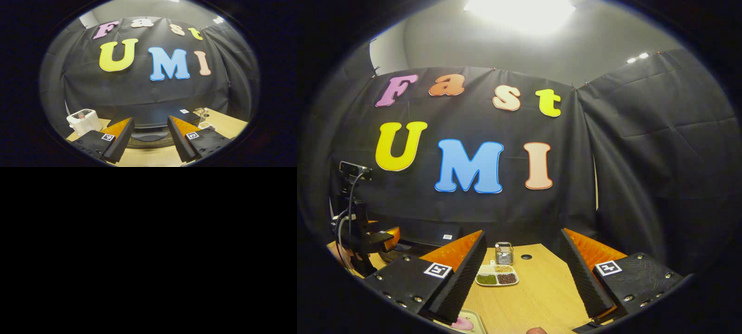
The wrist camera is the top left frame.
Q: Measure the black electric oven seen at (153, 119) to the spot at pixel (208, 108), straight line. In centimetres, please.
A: 70.5 centimetres
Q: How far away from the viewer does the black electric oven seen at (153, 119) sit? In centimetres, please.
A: 24.6 centimetres
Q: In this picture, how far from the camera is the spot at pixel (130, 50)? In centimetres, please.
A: 52.5 centimetres
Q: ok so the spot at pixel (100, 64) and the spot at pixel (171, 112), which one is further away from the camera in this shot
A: the spot at pixel (100, 64)
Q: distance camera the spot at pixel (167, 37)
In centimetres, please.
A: 57.6 centimetres
